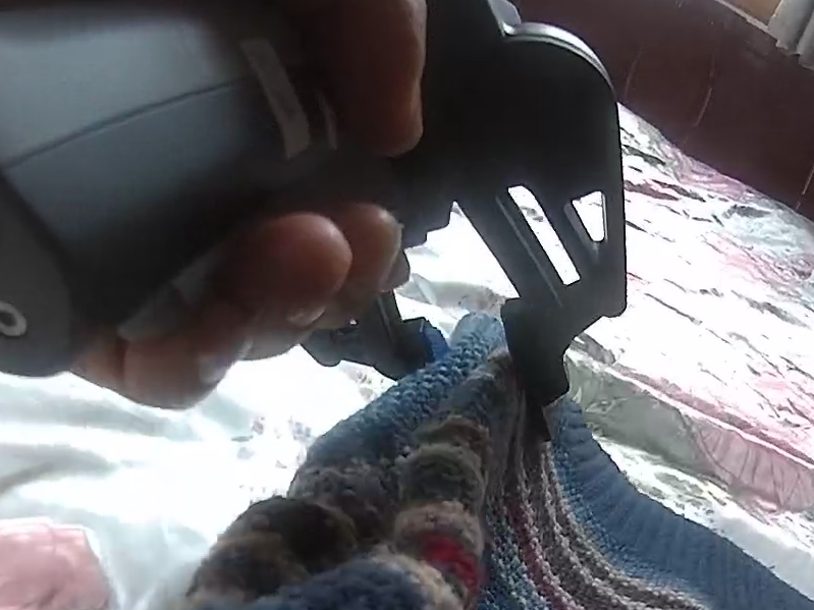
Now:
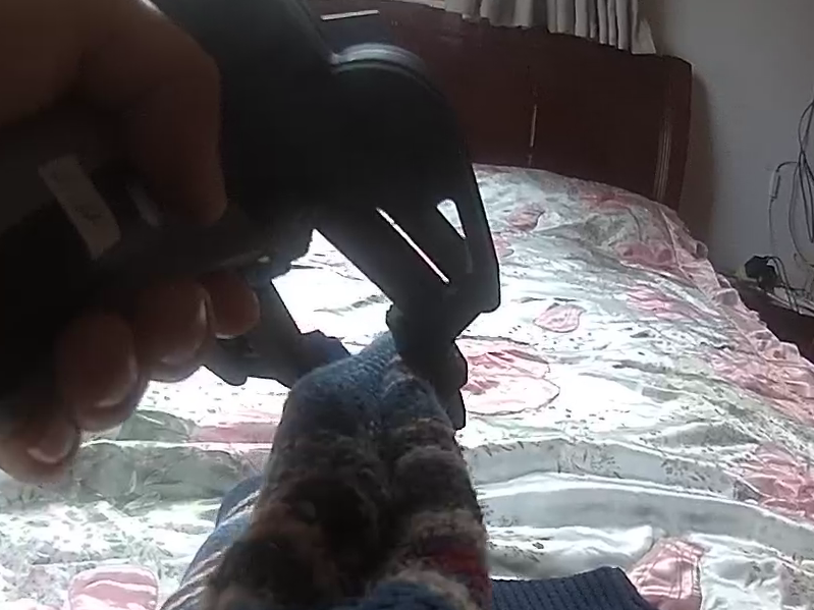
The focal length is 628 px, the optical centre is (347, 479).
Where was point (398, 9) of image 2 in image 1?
[718, 12]
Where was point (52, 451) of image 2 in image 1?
moved
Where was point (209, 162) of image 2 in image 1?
moved
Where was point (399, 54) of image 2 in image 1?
moved
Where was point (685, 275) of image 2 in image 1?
out of view
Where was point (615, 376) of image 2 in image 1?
out of view
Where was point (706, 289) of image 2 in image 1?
out of view
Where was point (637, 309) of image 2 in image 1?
out of view
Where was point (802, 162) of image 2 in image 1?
out of view
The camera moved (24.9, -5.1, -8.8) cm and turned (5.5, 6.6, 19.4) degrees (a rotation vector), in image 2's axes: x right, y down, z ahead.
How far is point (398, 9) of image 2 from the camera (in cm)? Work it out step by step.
In image 1: (718, 12)
Lens distortion: too large to triangulate
Depth by eye ~ 133.2 cm
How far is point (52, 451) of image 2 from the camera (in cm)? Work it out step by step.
In image 1: it moved, so can't triangulate
Depth by eye ~ 9.9 cm
